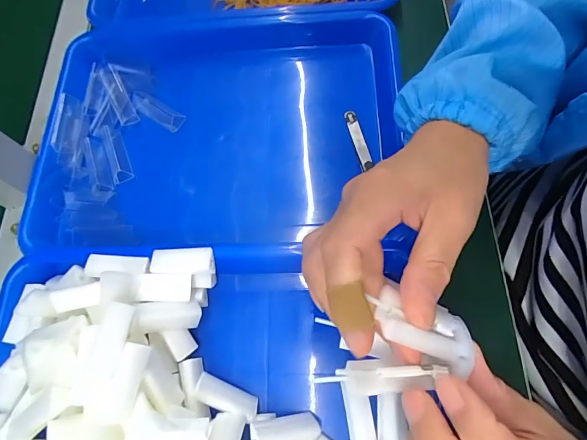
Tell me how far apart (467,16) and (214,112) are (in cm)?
22.8

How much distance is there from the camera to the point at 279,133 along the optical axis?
35.1 centimetres

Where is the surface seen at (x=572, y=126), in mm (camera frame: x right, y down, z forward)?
(176, -59, 237)

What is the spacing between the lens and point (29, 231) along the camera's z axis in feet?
1.01

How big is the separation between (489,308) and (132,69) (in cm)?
41.0

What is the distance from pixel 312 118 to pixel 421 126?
0.14 meters

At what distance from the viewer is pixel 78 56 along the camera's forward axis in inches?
14.92

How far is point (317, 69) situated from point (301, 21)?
49 mm

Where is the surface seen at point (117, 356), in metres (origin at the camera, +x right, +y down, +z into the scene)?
(-0.106, 0.083, 0.223)

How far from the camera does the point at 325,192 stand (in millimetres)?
324

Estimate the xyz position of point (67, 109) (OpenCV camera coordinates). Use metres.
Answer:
(-0.217, -0.106, 0.352)

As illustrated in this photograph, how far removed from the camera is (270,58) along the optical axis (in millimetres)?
387

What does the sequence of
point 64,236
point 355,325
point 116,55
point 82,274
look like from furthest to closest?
point 116,55, point 64,236, point 82,274, point 355,325

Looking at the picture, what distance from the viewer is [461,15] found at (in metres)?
0.26

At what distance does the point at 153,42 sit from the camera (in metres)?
0.38

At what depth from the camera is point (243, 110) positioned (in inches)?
14.47

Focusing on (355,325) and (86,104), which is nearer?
(355,325)

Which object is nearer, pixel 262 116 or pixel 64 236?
pixel 64 236

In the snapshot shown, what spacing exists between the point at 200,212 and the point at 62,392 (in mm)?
161

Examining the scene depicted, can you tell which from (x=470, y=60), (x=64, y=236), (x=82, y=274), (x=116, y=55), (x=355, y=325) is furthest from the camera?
(x=116, y=55)

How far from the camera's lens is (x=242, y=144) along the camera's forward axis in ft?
1.15

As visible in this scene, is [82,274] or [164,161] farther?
[164,161]

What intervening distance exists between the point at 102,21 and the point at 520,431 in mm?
482
